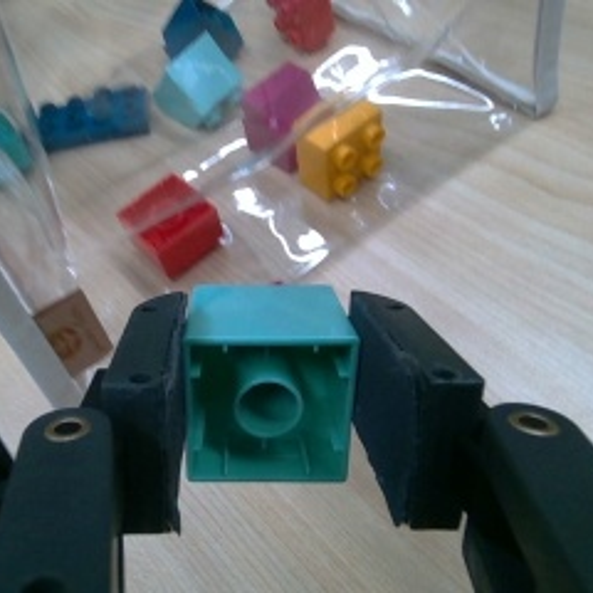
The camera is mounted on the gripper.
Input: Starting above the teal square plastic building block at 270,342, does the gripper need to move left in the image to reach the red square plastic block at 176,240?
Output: yes
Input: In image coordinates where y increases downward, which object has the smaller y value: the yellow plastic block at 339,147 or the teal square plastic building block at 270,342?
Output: the yellow plastic block
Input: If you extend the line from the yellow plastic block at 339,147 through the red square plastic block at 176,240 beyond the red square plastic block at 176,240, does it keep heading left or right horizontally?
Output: left
